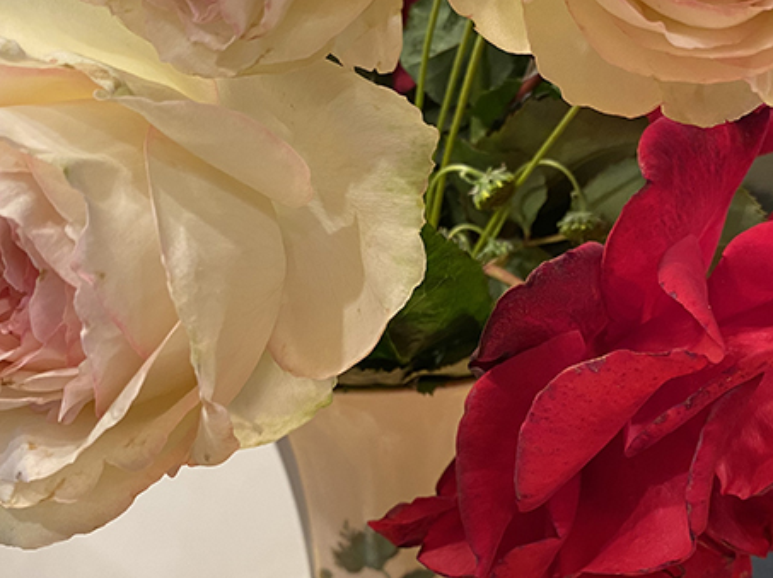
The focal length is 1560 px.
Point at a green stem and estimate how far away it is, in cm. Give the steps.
Position in the image: (441, 120)
Endpoints: (430, 224), (470, 21)
Size in pixels = √((470 − 430)² + (224 − 21)²) = 207 px
Real size ≈ 5.2 cm
Distance from the camera = focal length × real size / size in pixels = 1560 × 5.2 / 207 = 39.2 cm
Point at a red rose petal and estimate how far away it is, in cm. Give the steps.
Position in the image: (500, 439)
Endpoints: (482, 572), (563, 333)
Size in pixels = √((563 − 482)² + (572 − 333)²) = 252 px
Real size ≈ 5.5 cm
Distance from the camera = focal length × real size / size in pixels = 1560 × 5.5 / 252 = 34.0 cm
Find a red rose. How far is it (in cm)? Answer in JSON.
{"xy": [661, 398], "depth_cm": 34.1}
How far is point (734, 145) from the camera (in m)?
0.350
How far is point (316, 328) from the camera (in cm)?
31.8
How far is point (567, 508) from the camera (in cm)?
34.7
